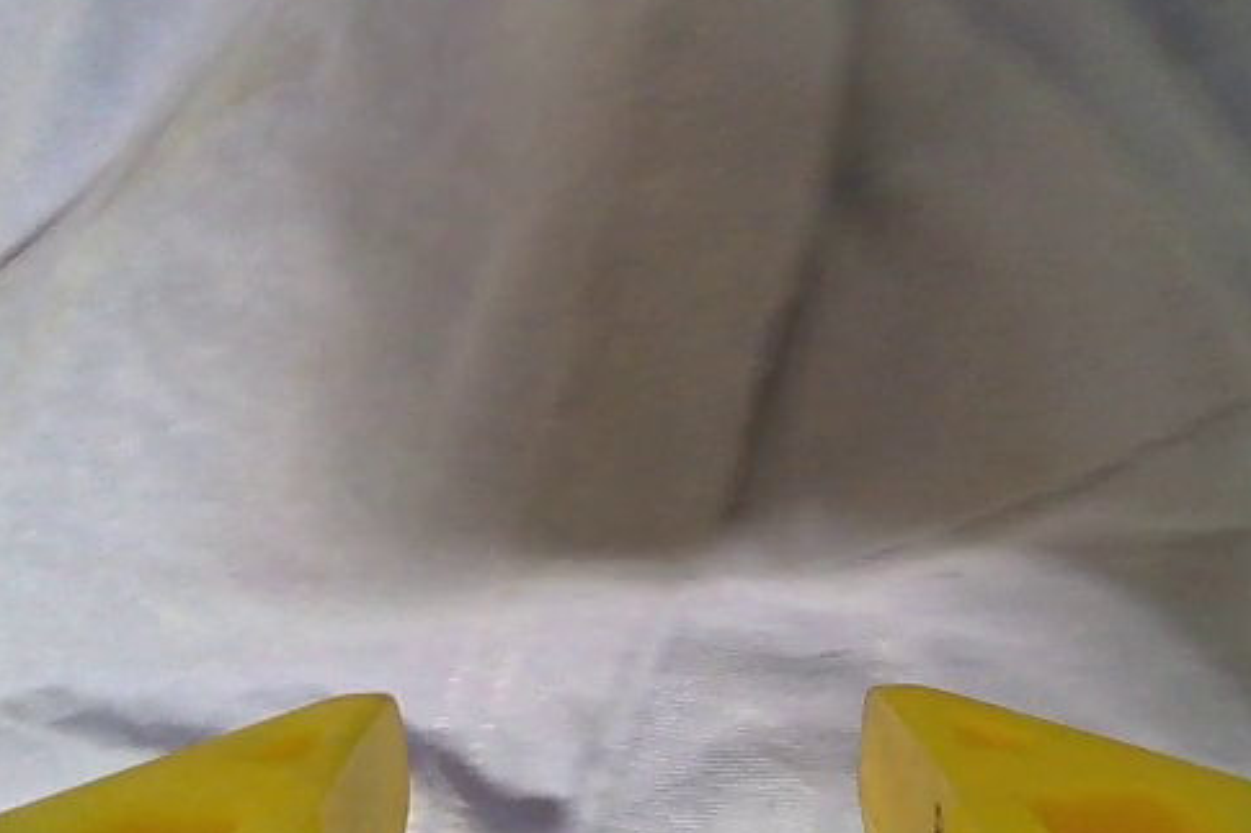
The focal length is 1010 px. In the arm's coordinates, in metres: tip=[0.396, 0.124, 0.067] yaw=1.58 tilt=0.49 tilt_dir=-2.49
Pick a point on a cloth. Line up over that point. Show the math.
Cloth: pixel (622, 251)
Where the gripper would land: (734, 591)
Gap right in the picture ≈ -0.014 m
Gap up in the picture ≈ 0.047 m
Picture right, in the arm's axes = (cos(yaw), sin(yaw)) = (cos(1.58), sin(1.58)) = (-0.009, 1.000)
Picture up, in the arm's axes = (-sin(yaw), cos(yaw)) = (-1.000, -0.009)
Move = gap right × picture right + gap up × picture up = -0.014 × (-0.009, 1.000) + 0.047 × (-1.000, -0.009) = (-0.047, -0.014) m
Target = tip + move = (0.396, 0.124) + (-0.047, -0.014) = (0.349, 0.110) m
Distance to move = √((-0.047)² + (-0.014)²) = 0.049 m
Lined up to begin with (within 0.02 m)? 0.049 ≥ 0.02, so no
